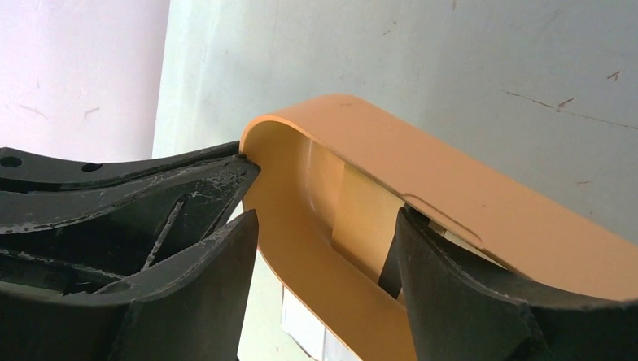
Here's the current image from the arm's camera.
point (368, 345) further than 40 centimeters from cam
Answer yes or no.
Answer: no
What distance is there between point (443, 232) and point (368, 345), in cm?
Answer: 8.4 centimeters
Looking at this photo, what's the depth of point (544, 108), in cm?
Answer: 16.3 centimeters
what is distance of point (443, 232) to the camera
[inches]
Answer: 4.4 inches
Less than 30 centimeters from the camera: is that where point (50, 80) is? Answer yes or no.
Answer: no
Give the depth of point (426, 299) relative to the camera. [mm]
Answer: 103 millimeters
